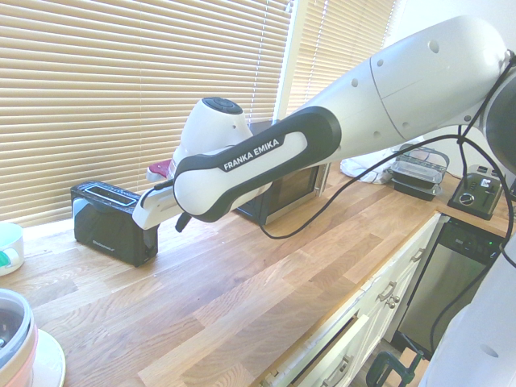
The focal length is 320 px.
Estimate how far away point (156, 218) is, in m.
0.589
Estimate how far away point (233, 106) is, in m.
0.523
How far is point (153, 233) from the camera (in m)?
0.641
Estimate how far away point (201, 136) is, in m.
0.513
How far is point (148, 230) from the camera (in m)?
0.642
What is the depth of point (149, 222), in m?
0.580
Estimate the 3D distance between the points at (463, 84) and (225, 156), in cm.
26.6
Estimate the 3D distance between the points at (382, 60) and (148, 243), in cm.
54.3
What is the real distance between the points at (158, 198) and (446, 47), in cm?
45.5
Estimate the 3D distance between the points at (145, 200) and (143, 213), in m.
0.029
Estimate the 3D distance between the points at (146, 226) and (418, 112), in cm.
46.5
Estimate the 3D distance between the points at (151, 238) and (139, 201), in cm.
11.8
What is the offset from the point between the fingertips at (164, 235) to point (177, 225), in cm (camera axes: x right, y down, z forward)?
2.4, -2.1, 2.6
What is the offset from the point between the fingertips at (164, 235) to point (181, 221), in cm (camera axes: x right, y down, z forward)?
3.4, -3.1, 1.6
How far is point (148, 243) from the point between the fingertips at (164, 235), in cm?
5.2
